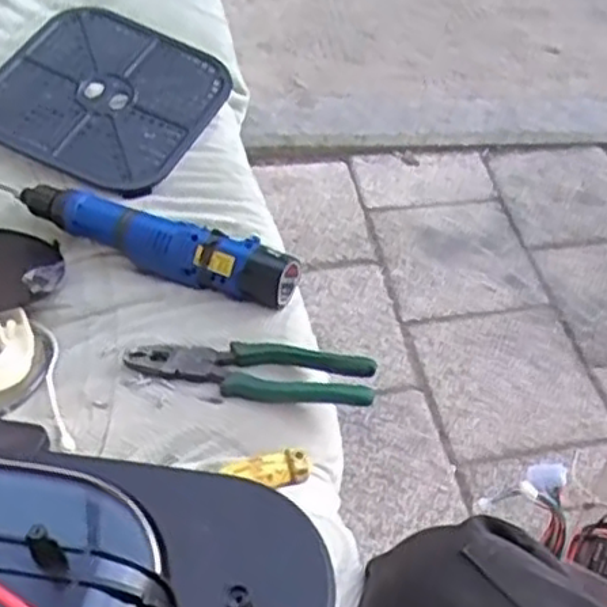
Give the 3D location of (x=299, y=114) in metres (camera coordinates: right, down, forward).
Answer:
(-0.006, -0.321, 1.428)

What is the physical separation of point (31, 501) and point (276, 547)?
12.2 cm

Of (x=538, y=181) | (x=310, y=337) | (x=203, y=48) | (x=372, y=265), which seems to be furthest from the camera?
(x=538, y=181)

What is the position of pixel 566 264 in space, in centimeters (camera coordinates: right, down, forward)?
(42.4, -6.4, 132.5)

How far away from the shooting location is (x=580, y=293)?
1280mm

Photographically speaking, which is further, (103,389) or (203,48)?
(203,48)

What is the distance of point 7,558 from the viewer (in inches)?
13.16

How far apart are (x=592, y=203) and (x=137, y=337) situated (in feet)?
3.138

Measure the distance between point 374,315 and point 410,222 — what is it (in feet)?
0.687

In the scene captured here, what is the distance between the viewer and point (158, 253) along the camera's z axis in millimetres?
743

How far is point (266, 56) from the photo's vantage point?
5.163 ft

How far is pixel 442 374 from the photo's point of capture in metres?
1.168

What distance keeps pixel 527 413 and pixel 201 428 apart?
0.614 m

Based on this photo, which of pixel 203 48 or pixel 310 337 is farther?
pixel 203 48

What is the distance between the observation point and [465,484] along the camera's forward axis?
1067mm

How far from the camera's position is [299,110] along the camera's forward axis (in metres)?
1.437

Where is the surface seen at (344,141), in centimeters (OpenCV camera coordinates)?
(6.9, -27.0, 139.6)

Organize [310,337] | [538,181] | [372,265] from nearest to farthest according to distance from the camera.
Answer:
1. [310,337]
2. [372,265]
3. [538,181]

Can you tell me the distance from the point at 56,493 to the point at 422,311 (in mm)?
885

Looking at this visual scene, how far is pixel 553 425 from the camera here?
1121 mm

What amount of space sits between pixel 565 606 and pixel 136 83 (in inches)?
26.00

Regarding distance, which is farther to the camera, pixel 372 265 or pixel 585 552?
pixel 372 265

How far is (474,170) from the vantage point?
1.415 m
